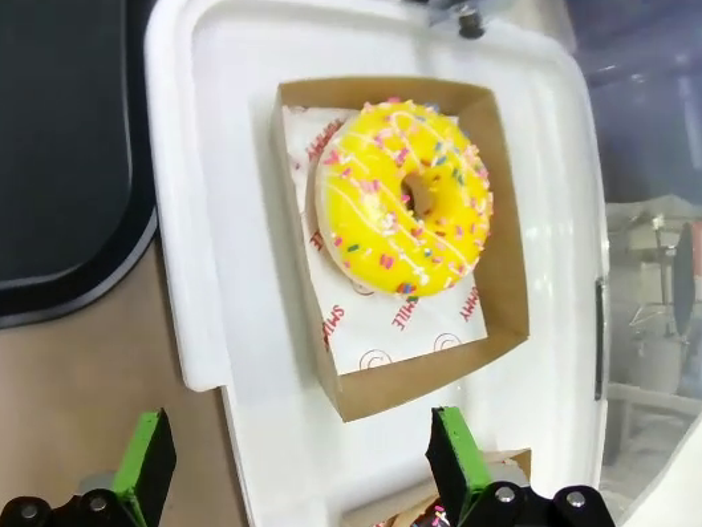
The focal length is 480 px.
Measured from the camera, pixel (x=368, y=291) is 0.24 m away.
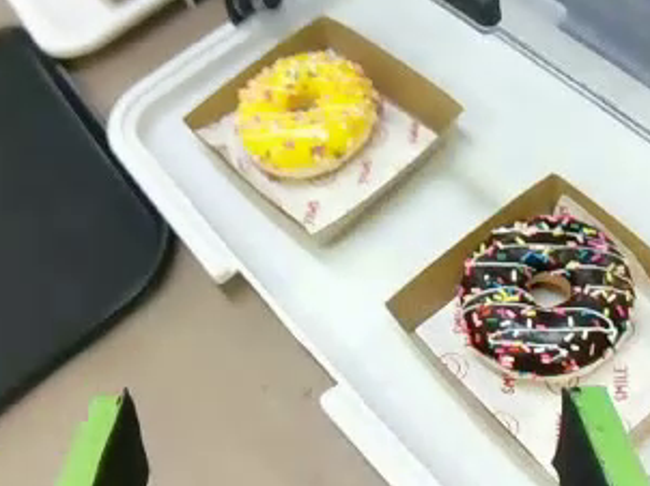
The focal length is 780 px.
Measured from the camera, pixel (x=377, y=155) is 0.50 m away.
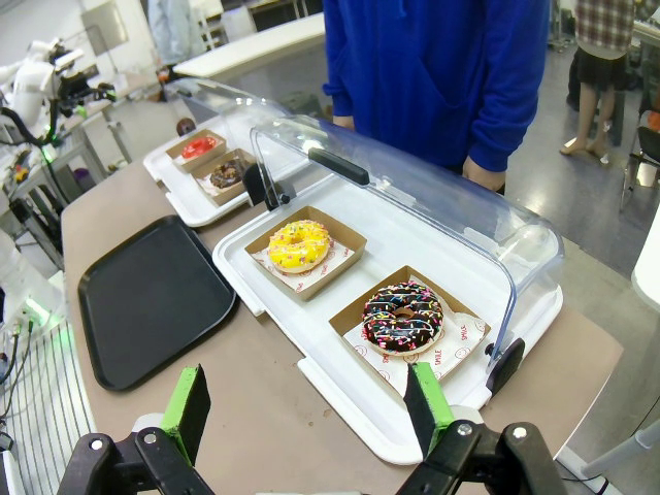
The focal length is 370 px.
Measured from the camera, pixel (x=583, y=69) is 1.54 m away.
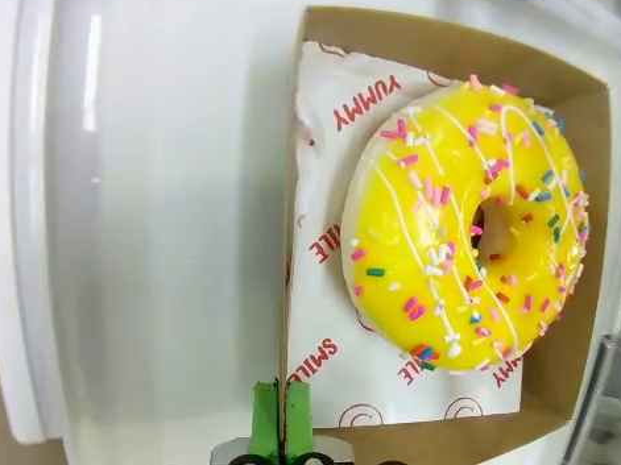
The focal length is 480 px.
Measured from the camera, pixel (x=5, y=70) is 0.10 m away.
